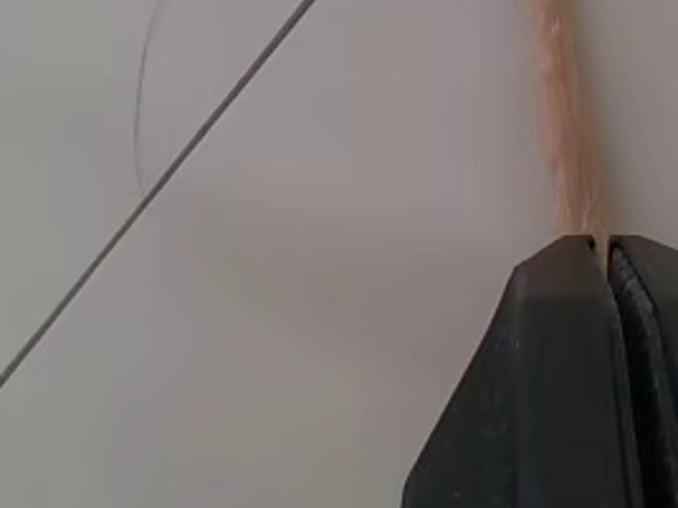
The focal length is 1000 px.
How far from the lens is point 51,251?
0.15 meters

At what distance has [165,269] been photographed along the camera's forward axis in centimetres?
14.3

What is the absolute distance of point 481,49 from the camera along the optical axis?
0.12 m

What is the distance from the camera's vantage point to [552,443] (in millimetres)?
64

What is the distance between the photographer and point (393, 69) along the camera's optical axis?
0.420ft

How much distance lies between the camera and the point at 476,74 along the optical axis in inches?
4.77

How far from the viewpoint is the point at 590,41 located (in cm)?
11.4

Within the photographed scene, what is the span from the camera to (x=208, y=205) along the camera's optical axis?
0.460ft

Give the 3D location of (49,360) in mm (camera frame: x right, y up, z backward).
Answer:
(-40, -15, -151)

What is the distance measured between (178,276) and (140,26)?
0.124 feet

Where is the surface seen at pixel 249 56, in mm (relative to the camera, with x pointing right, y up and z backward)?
(-12, 27, -140)

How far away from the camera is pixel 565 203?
0.349 feet

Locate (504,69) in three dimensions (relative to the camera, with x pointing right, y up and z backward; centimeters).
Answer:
(2.0, 2.2, -11.9)

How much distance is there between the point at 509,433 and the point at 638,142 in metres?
0.05

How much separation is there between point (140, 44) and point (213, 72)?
0.046 ft
